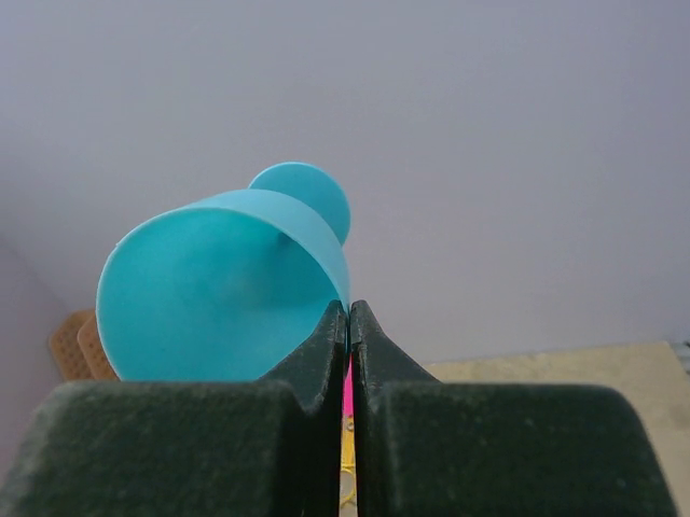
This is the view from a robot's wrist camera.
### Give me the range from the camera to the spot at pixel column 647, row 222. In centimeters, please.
60.9 cm, roughly.

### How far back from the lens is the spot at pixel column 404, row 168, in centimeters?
The spot at pixel column 404, row 168 sits about 62.1 cm away.

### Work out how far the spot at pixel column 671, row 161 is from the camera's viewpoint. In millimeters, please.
554 mm or so.

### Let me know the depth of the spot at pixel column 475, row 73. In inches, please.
Approximately 20.8 in.

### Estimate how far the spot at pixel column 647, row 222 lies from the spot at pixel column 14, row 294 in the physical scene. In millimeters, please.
approx 1112 mm

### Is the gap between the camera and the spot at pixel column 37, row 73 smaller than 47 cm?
No

